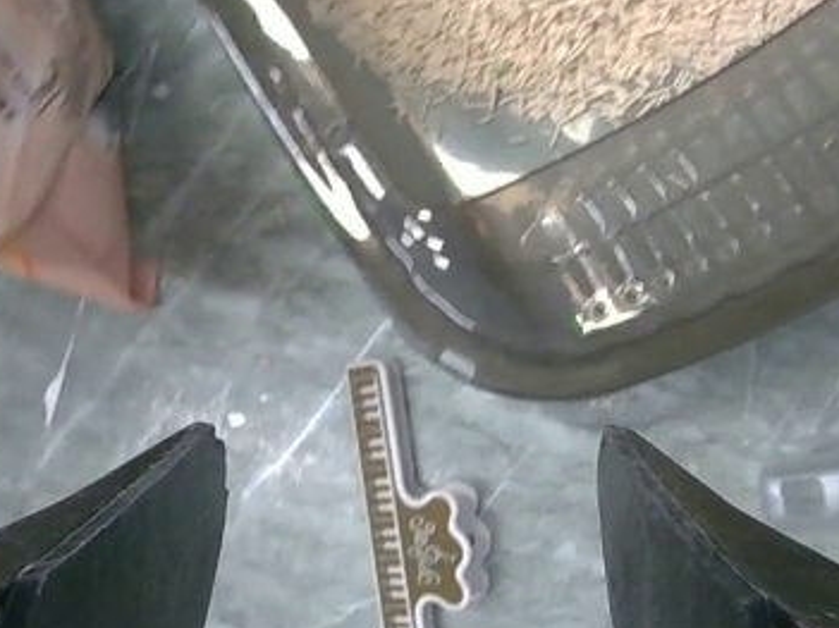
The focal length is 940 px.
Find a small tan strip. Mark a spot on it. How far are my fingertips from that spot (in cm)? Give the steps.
Where the fingertips would meet: at (407, 446), depth ≈ 14.9 cm
Small tan strip: at (407, 574), depth ≈ 36.0 cm
Forward = object depth - fingertip depth = 36.0 - 14.9 = 21.1 cm
Right of the fingertips ≈ -0.7 cm
Down from the fingertips ≈ 7.5 cm
Straight-line distance = √(forward² + right² + down²) = √(21.1² + (-0.7)² + 7.5²) = 22.4 cm
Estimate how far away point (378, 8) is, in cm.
36.8
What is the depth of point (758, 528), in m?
0.102
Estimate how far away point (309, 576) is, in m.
0.382
